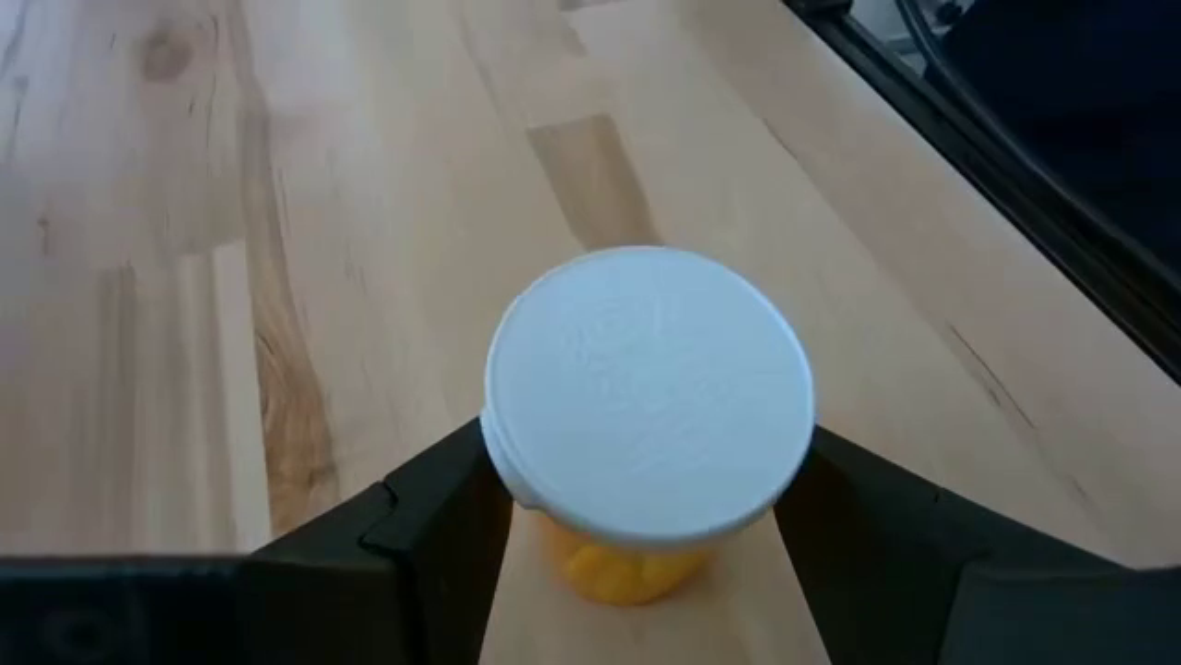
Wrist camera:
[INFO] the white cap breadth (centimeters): 4.4
